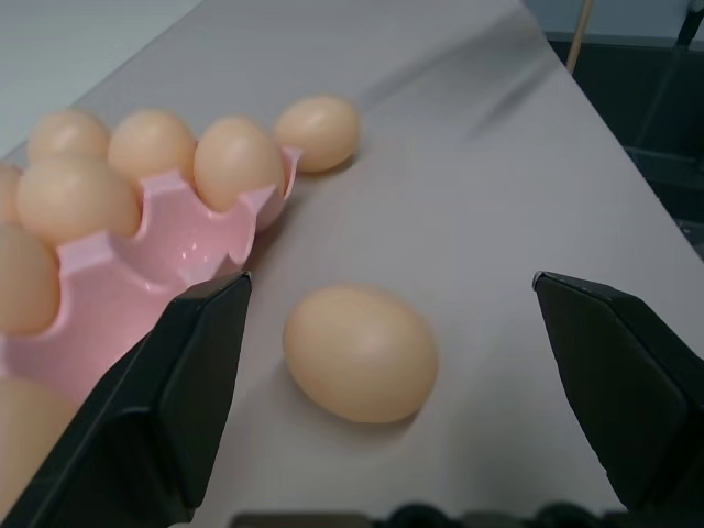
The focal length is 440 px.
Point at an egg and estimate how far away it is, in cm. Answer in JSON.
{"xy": [360, 352], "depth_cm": 11.4}
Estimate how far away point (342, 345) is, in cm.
11.6
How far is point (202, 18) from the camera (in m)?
0.495
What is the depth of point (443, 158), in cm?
23.5
